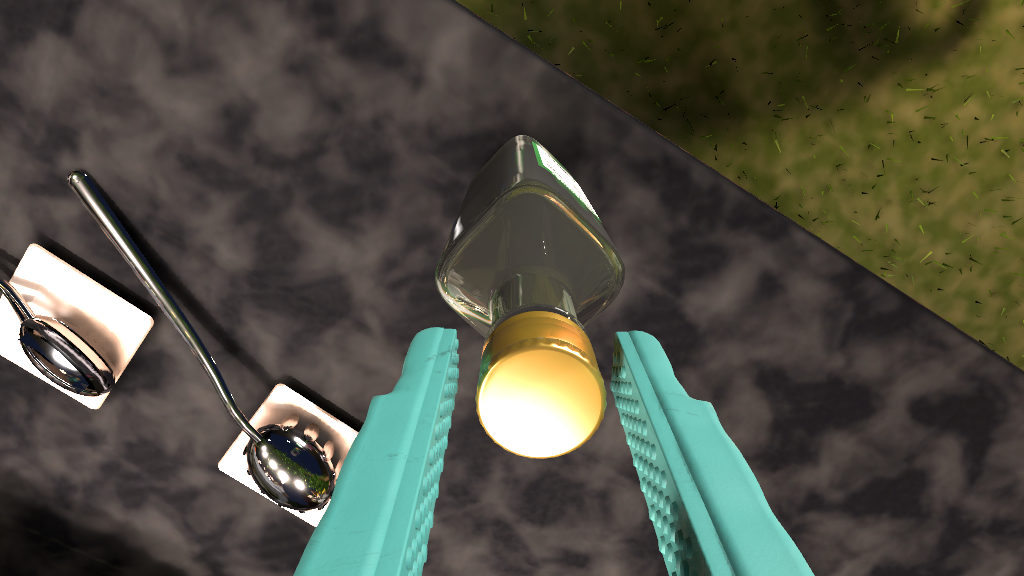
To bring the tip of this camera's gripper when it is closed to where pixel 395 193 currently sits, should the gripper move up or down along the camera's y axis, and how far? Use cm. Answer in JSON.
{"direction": "up", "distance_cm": 8.4}

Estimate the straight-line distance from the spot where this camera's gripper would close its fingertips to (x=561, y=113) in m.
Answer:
0.28

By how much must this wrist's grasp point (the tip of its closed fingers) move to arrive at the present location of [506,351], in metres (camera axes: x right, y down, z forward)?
(-0.007, -0.004, -0.022)

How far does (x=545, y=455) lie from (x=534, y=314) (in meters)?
0.04

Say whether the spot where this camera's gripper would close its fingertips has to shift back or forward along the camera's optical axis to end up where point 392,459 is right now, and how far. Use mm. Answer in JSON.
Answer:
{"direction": "back", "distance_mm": 61}

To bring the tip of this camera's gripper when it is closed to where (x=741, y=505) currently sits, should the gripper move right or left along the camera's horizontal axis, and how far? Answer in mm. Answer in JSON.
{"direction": "right", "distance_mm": 30}

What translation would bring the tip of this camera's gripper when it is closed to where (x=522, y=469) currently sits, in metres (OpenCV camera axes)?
(0.002, 0.128, 0.333)

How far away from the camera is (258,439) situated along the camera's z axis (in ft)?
1.49

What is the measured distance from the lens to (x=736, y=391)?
477 millimetres

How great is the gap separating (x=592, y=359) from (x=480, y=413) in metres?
0.03

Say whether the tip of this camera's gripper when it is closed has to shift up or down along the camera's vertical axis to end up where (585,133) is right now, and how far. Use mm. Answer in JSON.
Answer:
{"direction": "up", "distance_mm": 122}

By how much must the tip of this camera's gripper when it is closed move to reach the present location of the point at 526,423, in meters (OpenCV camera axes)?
(-0.003, 0.014, -0.018)

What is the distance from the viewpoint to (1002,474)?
1.642 feet

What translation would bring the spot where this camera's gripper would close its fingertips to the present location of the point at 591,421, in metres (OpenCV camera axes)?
(0.013, 0.013, -0.018)

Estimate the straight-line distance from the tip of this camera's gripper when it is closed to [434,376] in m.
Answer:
0.04

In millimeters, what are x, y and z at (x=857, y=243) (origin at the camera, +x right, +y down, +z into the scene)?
(683, -88, 1222)

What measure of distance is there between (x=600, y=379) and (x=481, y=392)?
1.12 inches

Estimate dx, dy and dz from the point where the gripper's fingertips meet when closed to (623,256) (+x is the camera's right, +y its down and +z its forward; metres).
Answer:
(0.073, -0.041, 0.275)

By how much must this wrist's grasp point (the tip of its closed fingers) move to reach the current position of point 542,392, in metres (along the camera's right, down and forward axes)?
(0.001, 0.006, -0.020)

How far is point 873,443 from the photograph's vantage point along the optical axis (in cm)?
49.1
